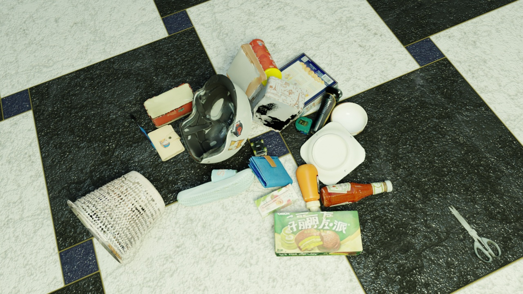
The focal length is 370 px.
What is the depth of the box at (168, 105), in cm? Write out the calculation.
Edges: (148, 115), (193, 94)
Physical size ≈ 16.9 cm
Size in pixels = √((193 - 148)² + (115 - 94)²) = 50 px
Depth = focal length × physical size / size in pixels = 370 × 16.9 / 50 = 125.1 cm
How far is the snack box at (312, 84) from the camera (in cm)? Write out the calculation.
Edges: (286, 64), (317, 109)
Physical size ≈ 18.8 cm
Size in pixels = √((317 - 286)² + (109 - 64)²) = 55 px
Depth = focal length × physical size / size in pixels = 370 × 18.8 / 55 = 126.5 cm
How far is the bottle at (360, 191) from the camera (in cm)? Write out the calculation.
Edges: (321, 197), (392, 185)
Physical size ≈ 21.3 cm
Size in pixels = √((392 - 321)² + (197 - 185)²) = 72 px
Depth = focal length × physical size / size in pixels = 370 × 21.3 / 72 = 109.5 cm
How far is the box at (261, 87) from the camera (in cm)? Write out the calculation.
Edges: (231, 63), (296, 118)
Physical size ≈ 26.5 cm
Size in pixels = √((296 - 231)² + (118 - 63)²) = 85 px
Depth = focal length × physical size / size in pixels = 370 × 26.5 / 85 = 115.4 cm
